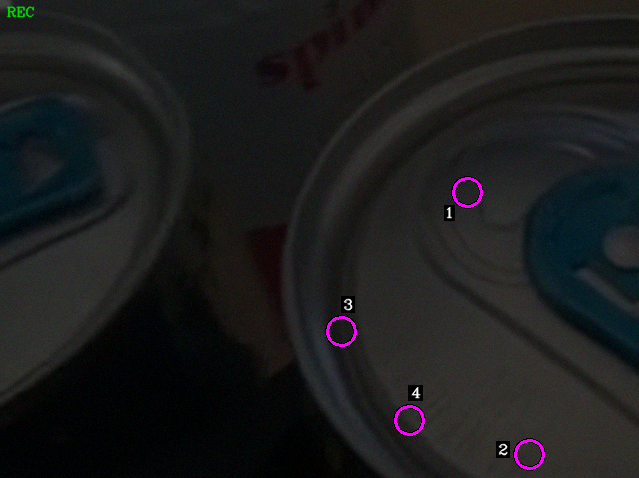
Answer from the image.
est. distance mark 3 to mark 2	19 mm
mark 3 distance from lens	86 mm
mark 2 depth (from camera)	75 mm
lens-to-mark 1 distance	90 mm
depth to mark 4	79 mm
